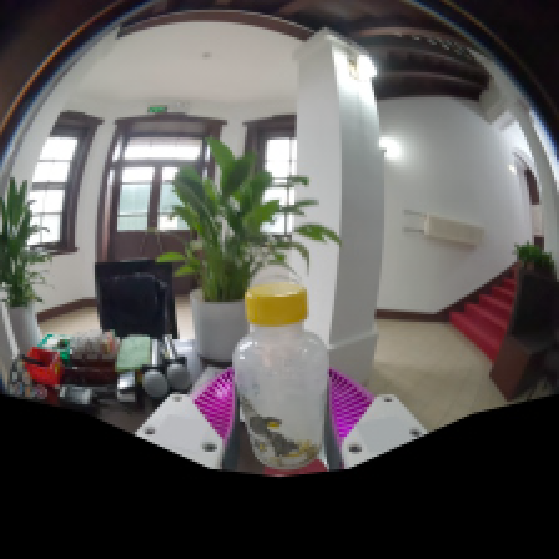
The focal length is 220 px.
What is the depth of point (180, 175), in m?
0.45
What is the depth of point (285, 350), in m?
0.10
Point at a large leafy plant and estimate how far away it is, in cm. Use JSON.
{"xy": [238, 220], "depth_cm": 52.1}
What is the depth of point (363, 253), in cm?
117.6
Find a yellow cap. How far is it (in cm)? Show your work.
Pixel: (278, 305)
Opposite edges: (245, 304), (308, 304)
Span in the image = 308 - 245 = 63 px
Real span ≈ 3.0 cm
Depth = focal length * real span / span in the image = 220 * 3.0 / 63 = 10.5 cm
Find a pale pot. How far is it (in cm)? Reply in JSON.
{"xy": [223, 325], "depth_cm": 48.1}
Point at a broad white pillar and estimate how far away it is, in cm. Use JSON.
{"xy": [340, 213], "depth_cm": 104.9}
